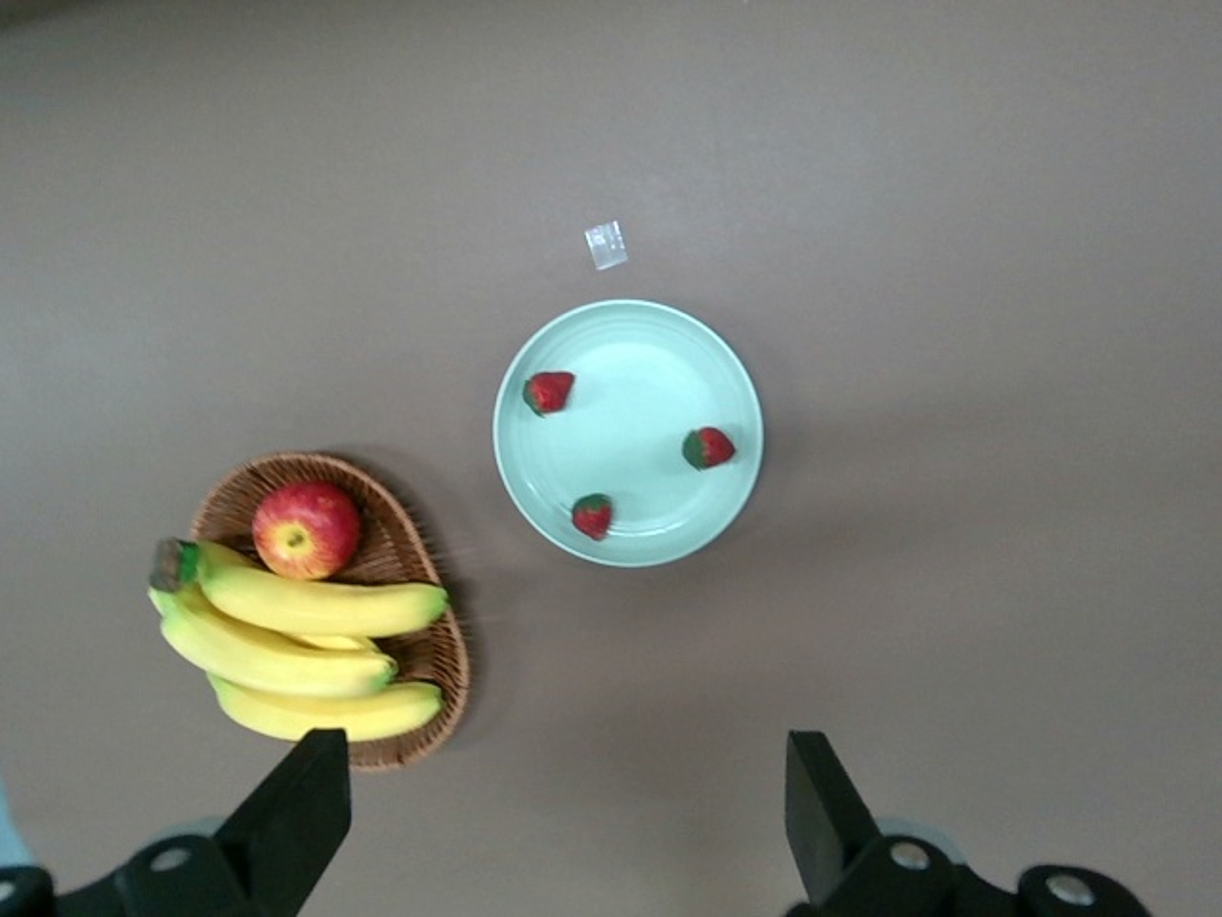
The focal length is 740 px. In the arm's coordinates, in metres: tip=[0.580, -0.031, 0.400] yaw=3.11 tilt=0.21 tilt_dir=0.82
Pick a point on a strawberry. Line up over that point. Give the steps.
Strawberry: pixel (707, 447)
Spot straight below the gripper: (678, 419)
Offset right in the image ~ 0.021 m
Offset up in the image ~ -0.014 m
Image right, in the arm's axes = (cos(yaw), sin(yaw)) = (cos(3.11), sin(3.11)) = (-1.000, 0.032)
Image up, in the arm's axes = (-sin(yaw), cos(yaw)) = (-0.032, -1.000)
Move = offset right * image right + offset up * image up = 0.021 * (-1.000, 0.032) + (-0.014) * (-0.032, -1.000) = (-0.021, 0.015) m
Goal = tip + move = (0.580, -0.031) + (-0.021, 0.015) = (0.559, -0.016) m
Length of the move = sqrt((-0.021)**2 + 0.015**2) = 0.026 m
Lined up already (within 0.02 m)? 0.026 >= 0.02, so no
